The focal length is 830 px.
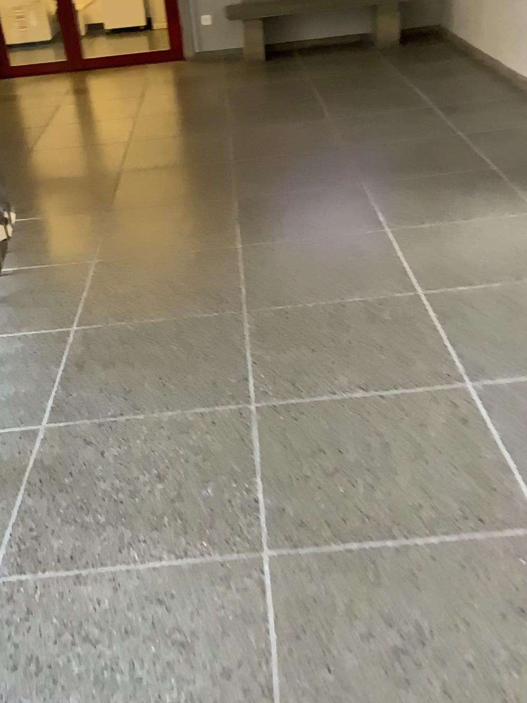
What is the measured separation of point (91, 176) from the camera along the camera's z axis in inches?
193

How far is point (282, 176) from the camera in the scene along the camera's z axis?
4619 millimetres

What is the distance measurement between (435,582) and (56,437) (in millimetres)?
1265

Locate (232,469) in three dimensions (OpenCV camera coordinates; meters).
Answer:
(-0.09, 0.34, 2.40)

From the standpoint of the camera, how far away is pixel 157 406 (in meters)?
2.72

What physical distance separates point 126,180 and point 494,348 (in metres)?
2.71

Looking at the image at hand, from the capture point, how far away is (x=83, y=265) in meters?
3.78

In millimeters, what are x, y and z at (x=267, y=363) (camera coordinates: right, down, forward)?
(13, 42, 2897)

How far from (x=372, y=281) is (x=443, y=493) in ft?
4.33

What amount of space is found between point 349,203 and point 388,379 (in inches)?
64.9

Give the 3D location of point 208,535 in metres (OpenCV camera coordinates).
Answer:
(-0.14, 0.48, 2.17)

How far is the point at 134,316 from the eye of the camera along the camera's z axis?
10.8 ft

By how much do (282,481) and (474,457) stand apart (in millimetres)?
535

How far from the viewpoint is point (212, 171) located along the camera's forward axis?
4804 mm

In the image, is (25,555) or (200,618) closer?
(200,618)

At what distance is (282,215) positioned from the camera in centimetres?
410

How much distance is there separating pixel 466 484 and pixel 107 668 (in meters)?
1.04

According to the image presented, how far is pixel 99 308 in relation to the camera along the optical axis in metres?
3.38

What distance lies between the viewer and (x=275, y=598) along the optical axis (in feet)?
6.41
